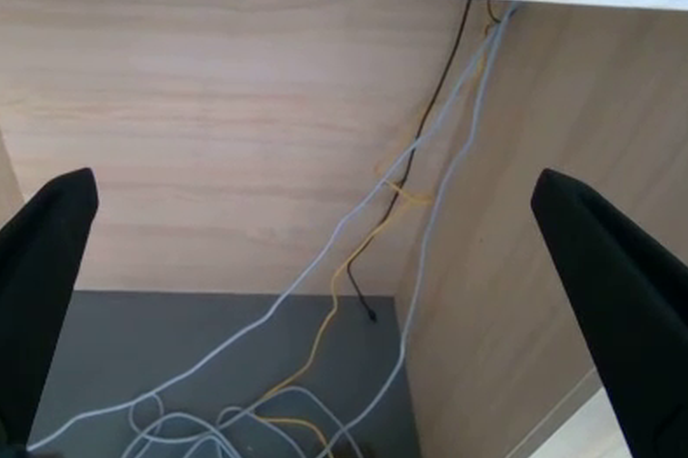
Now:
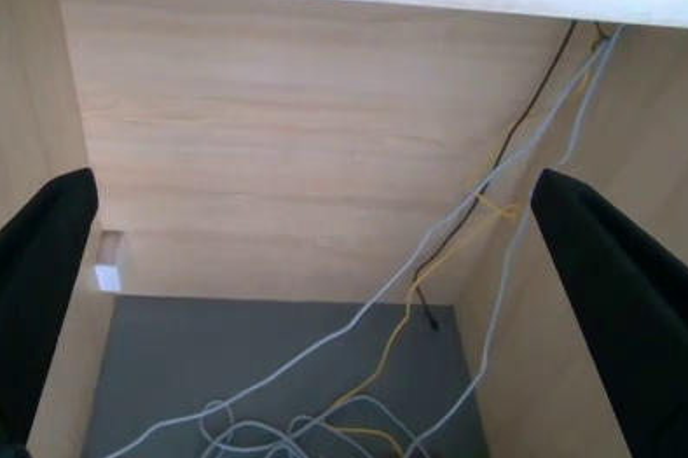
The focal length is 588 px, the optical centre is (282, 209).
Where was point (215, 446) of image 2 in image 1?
[142, 438]
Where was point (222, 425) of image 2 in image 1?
[151, 417]
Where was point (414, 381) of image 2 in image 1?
[347, 372]
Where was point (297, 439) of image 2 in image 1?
[225, 430]
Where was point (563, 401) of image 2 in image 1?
[471, 388]
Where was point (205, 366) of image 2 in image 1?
[138, 358]
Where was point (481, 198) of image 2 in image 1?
[395, 186]
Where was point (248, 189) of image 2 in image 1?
[169, 181]
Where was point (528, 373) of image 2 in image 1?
[446, 361]
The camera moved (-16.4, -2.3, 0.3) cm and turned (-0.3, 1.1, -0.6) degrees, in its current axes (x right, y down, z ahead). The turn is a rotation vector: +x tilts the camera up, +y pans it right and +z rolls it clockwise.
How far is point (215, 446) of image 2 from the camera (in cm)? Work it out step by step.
Same point in image 1: (142, 438)
Lens distortion: small
With the camera's turn undone = (142, 438) rotated by (0.3, -1.1, 0.6) degrees = (128, 434)
Disparity in x = 128 - 215 = -87 px
Pixels from centre = 128 - 282 = -154 px
Depth = (focal length × move right - pixels from centre × move ahead) / disparity = (588 × (-16.4) - (-154) × 0.3) / (-87) = (-9643.2 - (-46.2)) / (-87) = -9597 / (-87) = 110.3 cm
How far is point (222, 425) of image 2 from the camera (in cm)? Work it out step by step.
Same point in image 1: (151, 417)
Lens distortion: small
With the camera's turn undone = (151, 417) rotated by (0.3, -1.1, 0.6) degrees = (137, 413)
Disparity in x = 137 - 222 = -85 px
Pixels from centre = 137 - 282 = -145 px
Depth = (focal length × move right - pixels from centre × move ahead) / disparity = (588 × (-16.4) - (-145) × 0.3) / (-85) = (-9643.2 - (-43.5)) / (-85) = -9599.7 / (-85) = 112.9 cm
